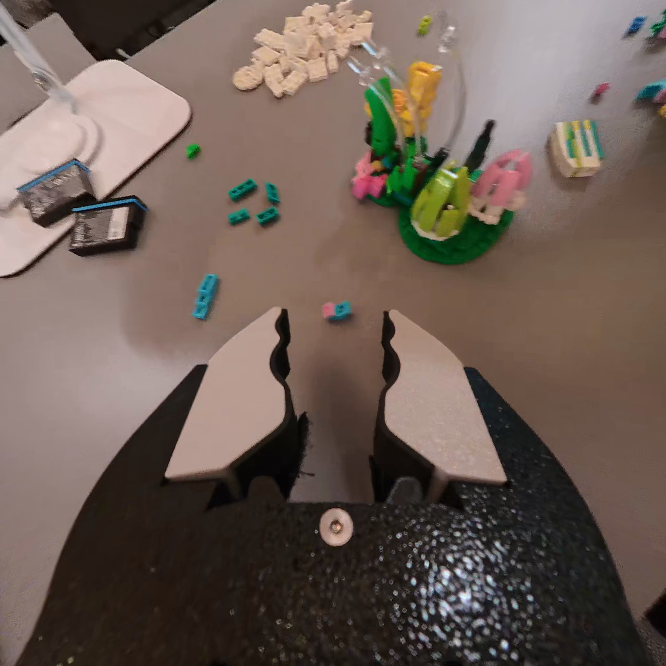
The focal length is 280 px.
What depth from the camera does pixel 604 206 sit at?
17.8cm

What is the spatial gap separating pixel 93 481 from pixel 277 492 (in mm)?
185

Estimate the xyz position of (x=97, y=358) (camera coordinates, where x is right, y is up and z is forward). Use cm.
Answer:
(-16.5, -1.8, 19.6)

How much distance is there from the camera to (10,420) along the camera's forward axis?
19.0cm

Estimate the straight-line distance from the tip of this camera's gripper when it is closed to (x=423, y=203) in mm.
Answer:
81

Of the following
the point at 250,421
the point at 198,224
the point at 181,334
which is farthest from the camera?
the point at 198,224

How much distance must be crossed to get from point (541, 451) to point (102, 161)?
0.37 metres

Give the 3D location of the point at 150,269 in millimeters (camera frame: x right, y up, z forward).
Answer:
(-139, 48, 213)

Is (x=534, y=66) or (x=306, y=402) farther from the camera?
(x=534, y=66)

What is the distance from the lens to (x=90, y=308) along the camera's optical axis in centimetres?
21.0

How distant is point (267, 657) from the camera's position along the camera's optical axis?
3.7 centimetres

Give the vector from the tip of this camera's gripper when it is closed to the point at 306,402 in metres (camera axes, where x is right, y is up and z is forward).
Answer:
(-0.016, -0.052, 0.024)

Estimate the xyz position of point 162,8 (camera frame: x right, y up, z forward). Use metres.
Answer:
(-0.217, 0.413, 0.356)

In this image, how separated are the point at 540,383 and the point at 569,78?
23.8 centimetres

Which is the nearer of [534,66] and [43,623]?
[43,623]

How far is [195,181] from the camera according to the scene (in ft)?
0.77

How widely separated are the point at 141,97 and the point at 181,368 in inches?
11.08

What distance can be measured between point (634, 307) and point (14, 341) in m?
0.41

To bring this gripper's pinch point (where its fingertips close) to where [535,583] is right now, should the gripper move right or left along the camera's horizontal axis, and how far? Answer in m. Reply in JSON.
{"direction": "right", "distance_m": 0.031}

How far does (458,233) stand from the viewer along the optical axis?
7.04 inches

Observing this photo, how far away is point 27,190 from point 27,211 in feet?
0.07

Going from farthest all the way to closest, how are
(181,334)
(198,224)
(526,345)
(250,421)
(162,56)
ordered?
(162,56) > (198,224) > (181,334) > (526,345) > (250,421)

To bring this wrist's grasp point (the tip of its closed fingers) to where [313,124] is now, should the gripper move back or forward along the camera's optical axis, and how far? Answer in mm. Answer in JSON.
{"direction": "forward", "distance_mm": 92}

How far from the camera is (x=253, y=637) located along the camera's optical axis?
0.126ft

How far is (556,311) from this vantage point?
164mm

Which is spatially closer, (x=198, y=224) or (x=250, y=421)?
(x=250, y=421)

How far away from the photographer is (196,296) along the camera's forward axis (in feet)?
0.66
